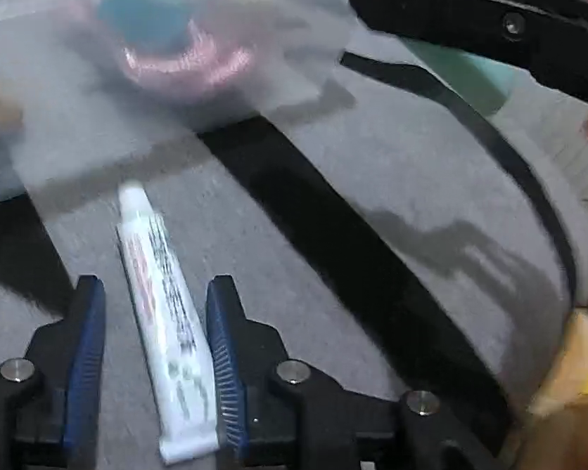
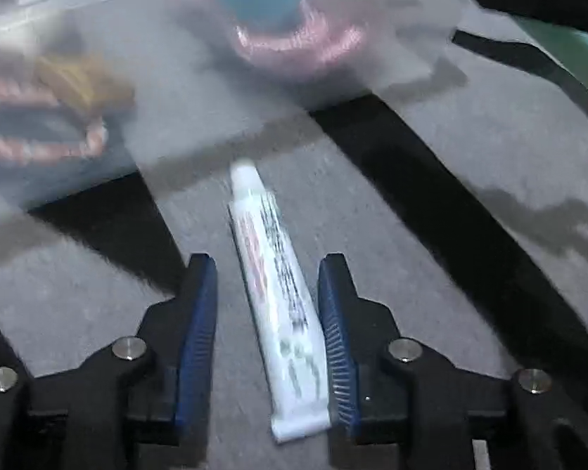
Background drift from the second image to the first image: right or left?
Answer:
Left.
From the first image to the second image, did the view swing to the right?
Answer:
No.
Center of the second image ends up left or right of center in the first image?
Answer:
Left.
